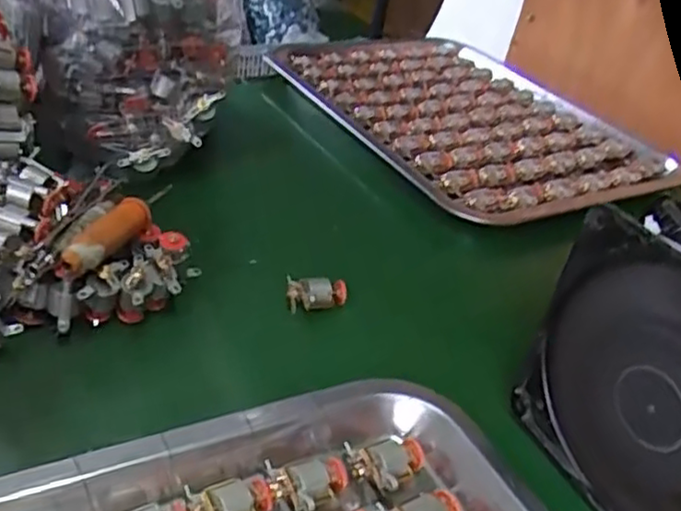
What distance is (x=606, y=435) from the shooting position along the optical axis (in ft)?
0.99

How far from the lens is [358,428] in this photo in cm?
32.2

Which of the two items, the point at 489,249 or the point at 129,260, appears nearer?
the point at 129,260

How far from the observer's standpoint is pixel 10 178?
0.35 m

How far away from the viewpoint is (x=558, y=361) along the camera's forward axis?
1.061ft

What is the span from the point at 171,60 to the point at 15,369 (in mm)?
211

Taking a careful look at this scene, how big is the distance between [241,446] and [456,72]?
525 millimetres

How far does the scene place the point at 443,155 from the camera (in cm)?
56.2

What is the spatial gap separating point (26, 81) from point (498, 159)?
35.9 centimetres

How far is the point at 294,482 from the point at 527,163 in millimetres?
374

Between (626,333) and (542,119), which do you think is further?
(542,119)

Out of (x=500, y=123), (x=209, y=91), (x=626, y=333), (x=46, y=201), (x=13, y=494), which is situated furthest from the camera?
(x=500, y=123)

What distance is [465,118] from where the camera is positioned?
629 millimetres

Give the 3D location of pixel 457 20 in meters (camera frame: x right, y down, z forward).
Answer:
(0.170, -0.343, 1.028)

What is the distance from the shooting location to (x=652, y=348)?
27.8 centimetres

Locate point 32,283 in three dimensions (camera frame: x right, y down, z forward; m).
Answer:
(-0.151, 0.014, 0.334)

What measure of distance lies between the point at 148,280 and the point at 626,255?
0.23 metres

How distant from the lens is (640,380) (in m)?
0.28

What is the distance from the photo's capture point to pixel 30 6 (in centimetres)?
43.7

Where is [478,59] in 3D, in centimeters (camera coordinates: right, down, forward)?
(15.2, -21.6, 77.9)

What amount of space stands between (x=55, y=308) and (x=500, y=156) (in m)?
0.37

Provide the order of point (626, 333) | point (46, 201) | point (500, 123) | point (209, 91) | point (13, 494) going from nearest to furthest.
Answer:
point (13, 494) < point (626, 333) < point (46, 201) < point (209, 91) < point (500, 123)

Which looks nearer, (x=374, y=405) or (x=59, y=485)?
(x=59, y=485)
